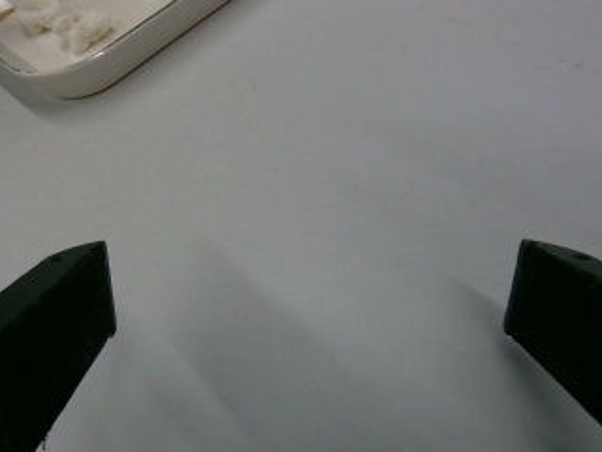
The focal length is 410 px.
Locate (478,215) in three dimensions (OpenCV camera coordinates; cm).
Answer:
(5.1, -0.3, 12.2)

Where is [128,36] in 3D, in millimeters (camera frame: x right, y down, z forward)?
(-71, -78, 162)

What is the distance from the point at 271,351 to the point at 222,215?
47 mm

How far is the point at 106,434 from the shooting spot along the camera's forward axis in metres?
0.097

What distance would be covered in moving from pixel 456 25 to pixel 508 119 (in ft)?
0.185

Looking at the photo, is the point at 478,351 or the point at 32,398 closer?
the point at 32,398

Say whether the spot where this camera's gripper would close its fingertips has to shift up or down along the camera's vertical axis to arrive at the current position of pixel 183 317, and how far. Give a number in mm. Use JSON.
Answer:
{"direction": "down", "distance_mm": 19}

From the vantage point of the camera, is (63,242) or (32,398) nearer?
(32,398)

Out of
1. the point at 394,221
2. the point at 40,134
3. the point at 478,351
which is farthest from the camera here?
the point at 40,134

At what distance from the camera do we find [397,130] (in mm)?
144

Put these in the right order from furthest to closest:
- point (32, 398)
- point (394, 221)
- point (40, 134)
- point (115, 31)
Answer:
1. point (115, 31)
2. point (40, 134)
3. point (394, 221)
4. point (32, 398)

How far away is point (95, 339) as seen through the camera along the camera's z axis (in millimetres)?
78

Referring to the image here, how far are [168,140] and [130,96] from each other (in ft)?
0.118

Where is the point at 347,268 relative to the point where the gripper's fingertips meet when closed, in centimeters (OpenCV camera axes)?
(1.3, 0.5, 0.4)

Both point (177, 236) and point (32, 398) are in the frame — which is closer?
point (32, 398)

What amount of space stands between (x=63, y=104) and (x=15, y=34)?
7.7 cm

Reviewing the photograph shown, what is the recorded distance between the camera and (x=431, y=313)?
0.352 feet

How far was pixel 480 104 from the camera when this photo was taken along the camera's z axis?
0.147 metres

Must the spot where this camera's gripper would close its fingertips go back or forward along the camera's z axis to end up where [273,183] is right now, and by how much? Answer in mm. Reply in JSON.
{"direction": "forward", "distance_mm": 23}

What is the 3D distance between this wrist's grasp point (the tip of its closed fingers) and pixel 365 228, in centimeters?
2.2

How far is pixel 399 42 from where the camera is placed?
170 millimetres

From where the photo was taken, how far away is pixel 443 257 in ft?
0.380

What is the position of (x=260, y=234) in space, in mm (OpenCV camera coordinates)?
(-13, 3, 125)

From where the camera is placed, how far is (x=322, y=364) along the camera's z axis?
0.336 ft

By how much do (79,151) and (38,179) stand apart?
0.73 inches

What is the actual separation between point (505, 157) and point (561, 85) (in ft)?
0.133

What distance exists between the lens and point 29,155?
0.156 m
